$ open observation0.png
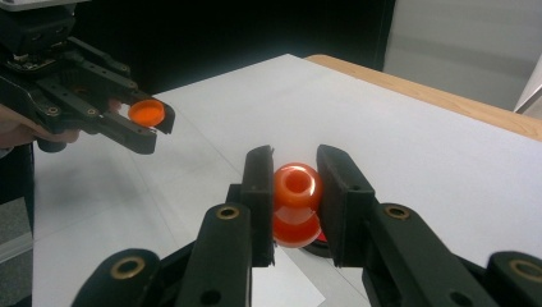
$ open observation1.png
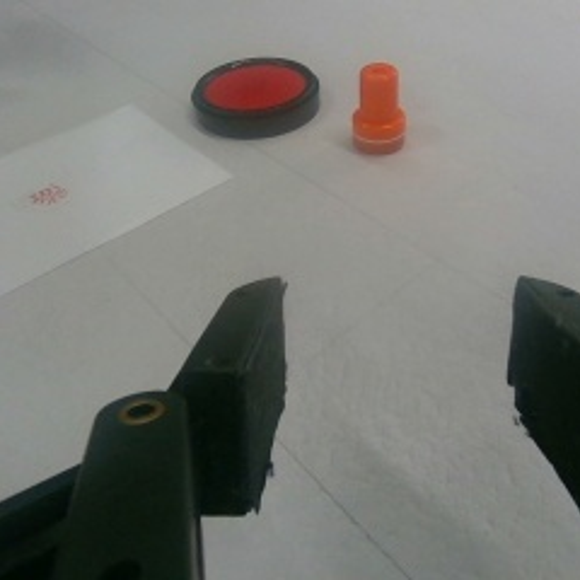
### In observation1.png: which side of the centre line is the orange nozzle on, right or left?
Right.

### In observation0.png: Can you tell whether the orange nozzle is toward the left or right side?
Left.

